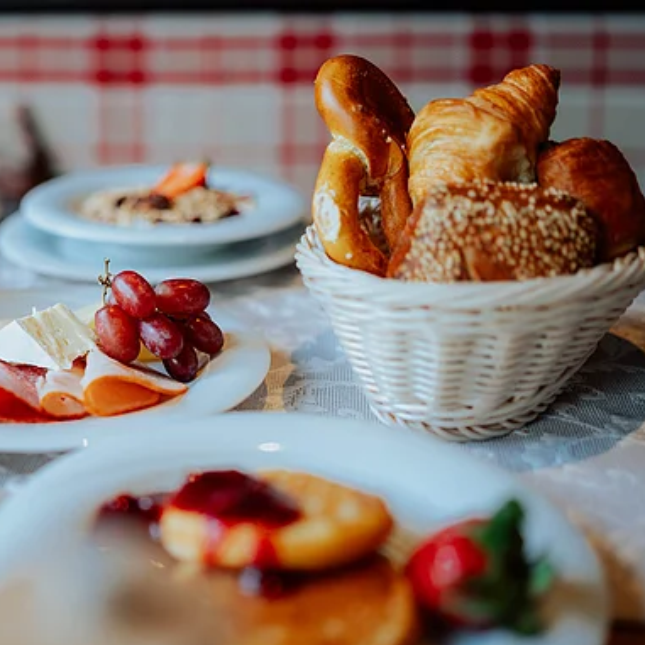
Is the wicker bread basket nearer the camera than the pancake near 281,539, or is it the reverse?
the pancake
depth check: the surface at 446,417 vs the surface at 583,569, which is farther
the surface at 446,417
The surface at 557,175 or the surface at 117,589, which one's closer?
the surface at 117,589
Quick one: depth of the pretzel? Measure in m.
0.937 m
